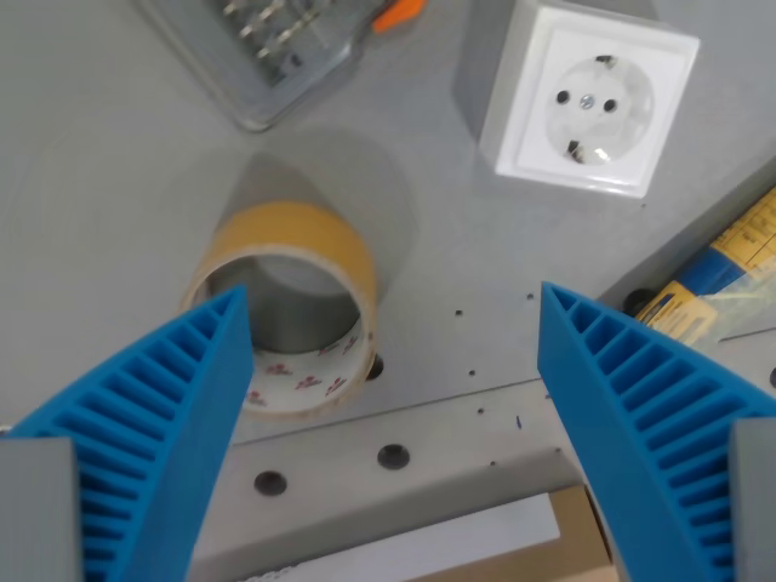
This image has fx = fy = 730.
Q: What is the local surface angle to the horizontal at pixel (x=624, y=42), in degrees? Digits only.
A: 12
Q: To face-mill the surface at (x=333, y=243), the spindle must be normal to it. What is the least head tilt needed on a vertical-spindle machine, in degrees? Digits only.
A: 89
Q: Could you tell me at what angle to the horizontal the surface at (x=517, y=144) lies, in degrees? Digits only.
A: 21
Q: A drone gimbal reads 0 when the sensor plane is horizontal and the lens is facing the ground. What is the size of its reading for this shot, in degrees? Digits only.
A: 26
